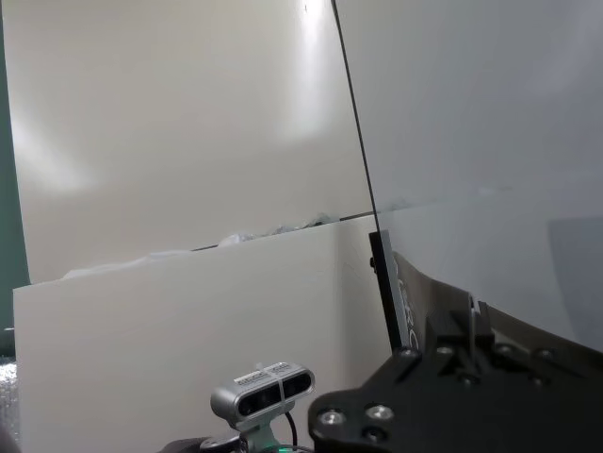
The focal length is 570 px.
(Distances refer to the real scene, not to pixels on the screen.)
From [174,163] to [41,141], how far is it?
1.088 ft

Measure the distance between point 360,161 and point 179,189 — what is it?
0.415 metres

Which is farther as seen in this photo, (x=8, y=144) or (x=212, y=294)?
(x=8, y=144)

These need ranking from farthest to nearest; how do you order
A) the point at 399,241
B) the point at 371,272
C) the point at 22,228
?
the point at 22,228 → the point at 371,272 → the point at 399,241

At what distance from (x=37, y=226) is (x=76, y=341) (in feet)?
1.147

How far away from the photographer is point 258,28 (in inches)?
53.44

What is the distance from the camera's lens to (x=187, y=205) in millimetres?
1294

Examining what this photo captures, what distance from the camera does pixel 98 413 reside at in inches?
42.96

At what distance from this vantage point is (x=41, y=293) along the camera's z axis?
114.8 centimetres

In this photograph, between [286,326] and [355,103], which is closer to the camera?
[355,103]

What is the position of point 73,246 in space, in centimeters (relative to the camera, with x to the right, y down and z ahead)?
(-53.9, 2.9, 130.8)

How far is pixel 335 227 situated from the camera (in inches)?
43.90

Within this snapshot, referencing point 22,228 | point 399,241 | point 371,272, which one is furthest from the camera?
point 22,228

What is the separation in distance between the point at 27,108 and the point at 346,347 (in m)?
0.955

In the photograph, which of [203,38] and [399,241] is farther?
[203,38]

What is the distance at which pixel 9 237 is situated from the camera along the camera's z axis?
1.335 m

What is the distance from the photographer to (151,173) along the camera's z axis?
1.316 metres

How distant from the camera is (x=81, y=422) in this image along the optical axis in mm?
1090

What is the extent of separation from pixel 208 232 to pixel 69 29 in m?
0.622

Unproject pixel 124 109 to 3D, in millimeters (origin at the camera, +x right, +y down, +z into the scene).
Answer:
(-435, -292, 1350)

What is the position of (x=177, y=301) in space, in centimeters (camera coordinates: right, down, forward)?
(-26.0, 13.2, 112.2)

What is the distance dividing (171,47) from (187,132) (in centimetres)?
21.7

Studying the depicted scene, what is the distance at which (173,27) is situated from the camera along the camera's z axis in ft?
4.507
